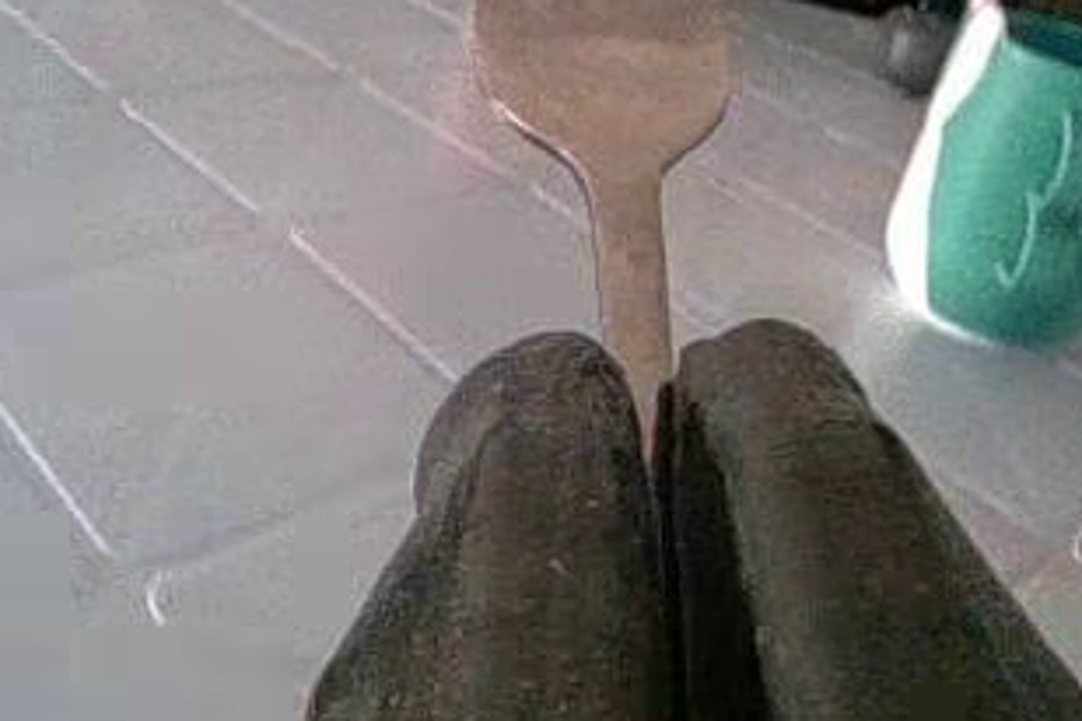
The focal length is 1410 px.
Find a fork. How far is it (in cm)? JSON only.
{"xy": [600, 47], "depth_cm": 13.5}
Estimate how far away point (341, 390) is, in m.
0.327
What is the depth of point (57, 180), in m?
0.396
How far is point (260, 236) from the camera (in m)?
0.392
